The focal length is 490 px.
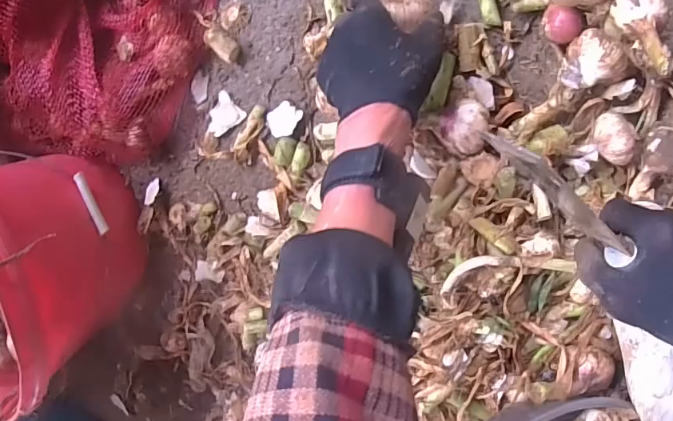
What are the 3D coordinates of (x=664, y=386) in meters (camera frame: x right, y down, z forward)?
(0.262, 0.144, 0.317)

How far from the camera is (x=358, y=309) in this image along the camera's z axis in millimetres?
251

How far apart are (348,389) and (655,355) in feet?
0.950

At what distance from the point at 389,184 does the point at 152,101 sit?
28.9cm

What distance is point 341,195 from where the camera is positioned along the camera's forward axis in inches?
11.77

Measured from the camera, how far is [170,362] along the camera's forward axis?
1.919 feet

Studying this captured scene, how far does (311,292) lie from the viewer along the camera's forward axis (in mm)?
258

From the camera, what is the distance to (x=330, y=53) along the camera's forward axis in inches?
14.02

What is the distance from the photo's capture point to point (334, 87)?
35.5cm

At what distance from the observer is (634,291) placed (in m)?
0.263

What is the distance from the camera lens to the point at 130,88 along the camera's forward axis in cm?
45.3

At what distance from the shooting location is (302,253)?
26.8 cm

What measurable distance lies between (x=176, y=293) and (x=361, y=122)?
0.354 metres

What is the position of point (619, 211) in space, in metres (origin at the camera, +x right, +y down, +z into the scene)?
(0.180, -0.001, 0.278)

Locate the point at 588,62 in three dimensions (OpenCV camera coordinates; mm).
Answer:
(198, -126, 349)
